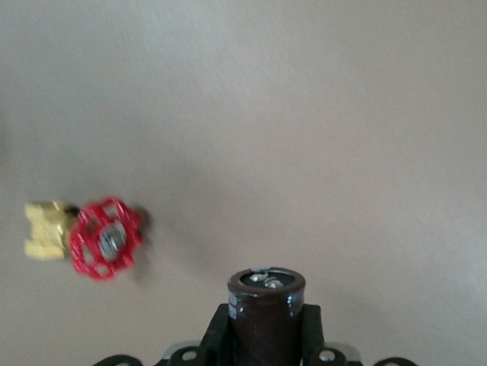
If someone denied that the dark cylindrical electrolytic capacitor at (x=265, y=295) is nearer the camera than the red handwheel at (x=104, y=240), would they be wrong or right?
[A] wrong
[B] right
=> [A]
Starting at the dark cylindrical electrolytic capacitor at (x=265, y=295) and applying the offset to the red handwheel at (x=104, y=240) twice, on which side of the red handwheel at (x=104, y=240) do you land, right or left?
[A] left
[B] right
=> [A]
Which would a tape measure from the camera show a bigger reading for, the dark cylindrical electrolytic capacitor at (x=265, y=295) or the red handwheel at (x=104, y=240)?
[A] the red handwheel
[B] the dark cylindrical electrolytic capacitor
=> [A]
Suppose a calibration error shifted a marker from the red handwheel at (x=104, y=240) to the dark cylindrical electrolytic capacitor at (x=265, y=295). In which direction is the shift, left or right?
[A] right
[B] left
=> [A]
